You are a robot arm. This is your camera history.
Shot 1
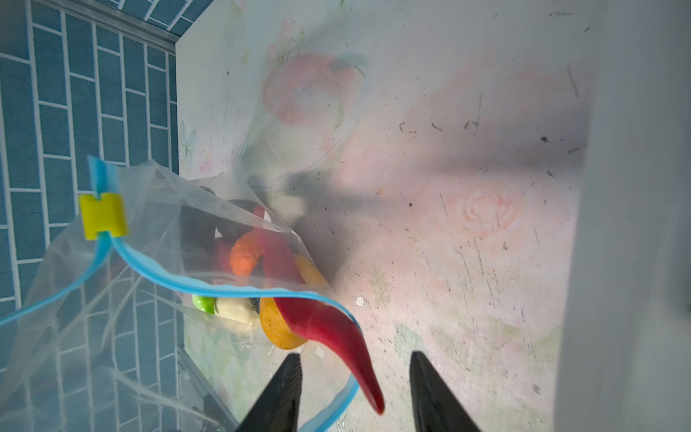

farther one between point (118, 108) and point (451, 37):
point (118, 108)
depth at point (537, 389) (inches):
6.2
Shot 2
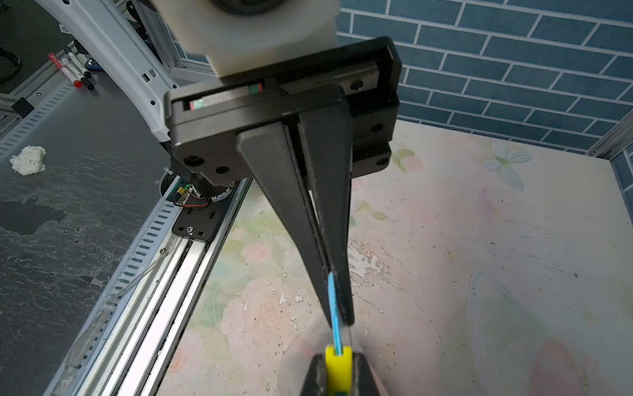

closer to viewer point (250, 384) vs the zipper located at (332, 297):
zipper located at (332, 297)
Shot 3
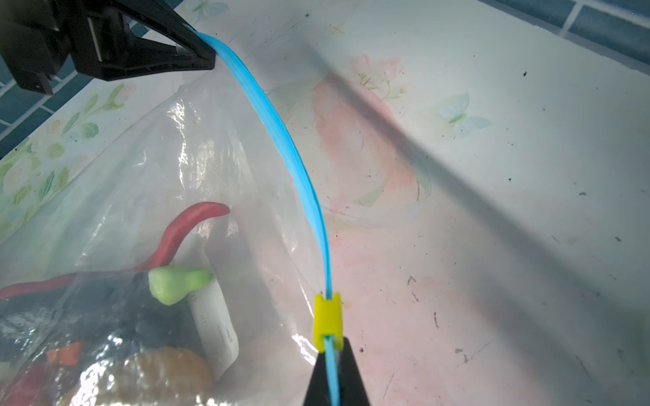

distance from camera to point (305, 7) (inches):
13.7
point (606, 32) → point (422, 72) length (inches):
6.4
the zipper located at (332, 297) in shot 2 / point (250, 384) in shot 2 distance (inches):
13.7
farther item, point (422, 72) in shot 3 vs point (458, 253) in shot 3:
point (422, 72) in shot 3
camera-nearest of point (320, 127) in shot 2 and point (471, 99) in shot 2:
point (320, 127) in shot 2
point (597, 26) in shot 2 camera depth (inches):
17.1
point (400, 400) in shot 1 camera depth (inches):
8.8
